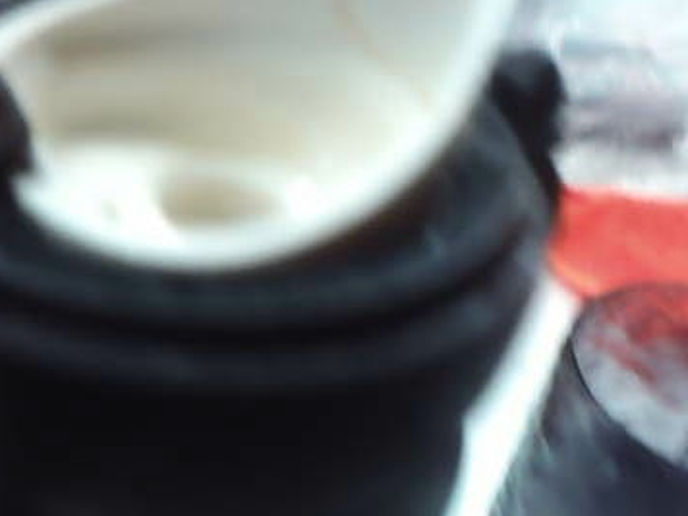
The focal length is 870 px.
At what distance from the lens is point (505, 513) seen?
249 mm

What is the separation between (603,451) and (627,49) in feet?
1.045

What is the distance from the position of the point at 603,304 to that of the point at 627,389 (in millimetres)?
47

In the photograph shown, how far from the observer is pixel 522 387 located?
349mm

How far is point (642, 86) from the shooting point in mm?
489

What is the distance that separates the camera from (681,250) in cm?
41.9

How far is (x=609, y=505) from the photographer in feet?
0.689

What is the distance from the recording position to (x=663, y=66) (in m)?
0.485

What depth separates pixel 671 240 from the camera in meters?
0.420

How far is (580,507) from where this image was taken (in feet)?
0.713

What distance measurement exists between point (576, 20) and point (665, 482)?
30.1 centimetres

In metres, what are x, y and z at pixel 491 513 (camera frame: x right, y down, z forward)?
(0.045, 0.078, 0.264)

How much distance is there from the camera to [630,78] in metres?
0.483

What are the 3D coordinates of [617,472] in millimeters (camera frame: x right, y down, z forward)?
(64, 50, 204)

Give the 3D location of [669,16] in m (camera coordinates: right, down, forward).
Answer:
(0.168, -0.124, 0.466)
